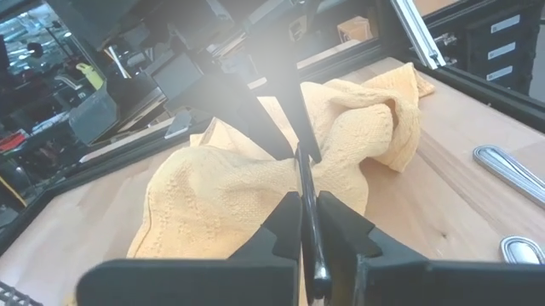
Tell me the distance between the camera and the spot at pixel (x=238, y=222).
Roughly 0.185 m.
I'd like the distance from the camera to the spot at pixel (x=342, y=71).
Roughly 0.475 m.
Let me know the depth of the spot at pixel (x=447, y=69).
Roughly 0.361 m.
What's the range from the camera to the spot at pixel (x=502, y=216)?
Roughly 0.188 m.
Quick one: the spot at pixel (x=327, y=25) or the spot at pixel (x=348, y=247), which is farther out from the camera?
The spot at pixel (x=327, y=25).
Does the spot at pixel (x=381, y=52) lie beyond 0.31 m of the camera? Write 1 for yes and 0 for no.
1
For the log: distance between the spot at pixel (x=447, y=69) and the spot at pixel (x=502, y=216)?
Roughly 0.244 m.
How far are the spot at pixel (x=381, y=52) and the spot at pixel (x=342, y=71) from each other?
Roughly 0.073 m.
